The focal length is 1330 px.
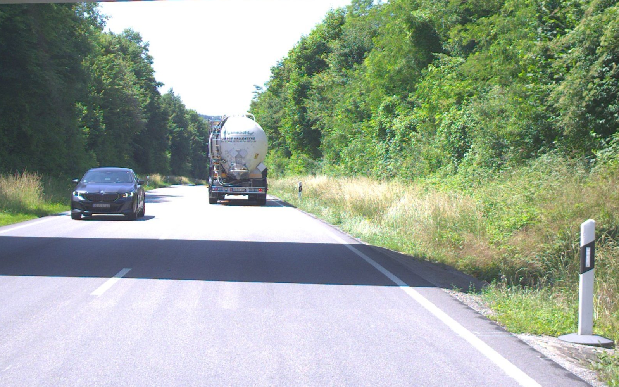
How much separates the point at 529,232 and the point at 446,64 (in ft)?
115

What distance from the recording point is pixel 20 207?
4096cm

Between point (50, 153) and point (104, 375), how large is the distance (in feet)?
210

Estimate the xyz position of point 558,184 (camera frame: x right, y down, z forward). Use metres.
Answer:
(5.93, -0.21, 31.76)

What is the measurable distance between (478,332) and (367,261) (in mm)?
9153

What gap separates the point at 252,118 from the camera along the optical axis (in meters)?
55.2

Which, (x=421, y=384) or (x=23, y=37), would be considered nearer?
(x=421, y=384)

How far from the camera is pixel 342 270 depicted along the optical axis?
1962cm

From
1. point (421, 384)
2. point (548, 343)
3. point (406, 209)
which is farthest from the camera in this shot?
point (406, 209)

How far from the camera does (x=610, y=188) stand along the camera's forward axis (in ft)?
88.7

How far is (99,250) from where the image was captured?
23803 mm

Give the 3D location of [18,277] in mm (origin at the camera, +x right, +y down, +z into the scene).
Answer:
(-3948, 1127, 17961)

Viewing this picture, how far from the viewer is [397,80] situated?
6334cm

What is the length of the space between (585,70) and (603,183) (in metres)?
8.25

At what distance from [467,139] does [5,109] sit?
76.4ft

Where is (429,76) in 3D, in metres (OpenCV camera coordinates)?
(5.62, -5.42, 62.15)

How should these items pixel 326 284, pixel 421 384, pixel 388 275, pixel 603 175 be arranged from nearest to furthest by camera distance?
pixel 421 384 < pixel 326 284 < pixel 388 275 < pixel 603 175

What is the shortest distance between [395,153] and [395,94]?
3.10 meters

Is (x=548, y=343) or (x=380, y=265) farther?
(x=380, y=265)

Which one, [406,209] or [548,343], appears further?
[406,209]

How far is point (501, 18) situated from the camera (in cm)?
5000

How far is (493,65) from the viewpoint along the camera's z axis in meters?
47.3

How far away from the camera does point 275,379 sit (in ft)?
31.3
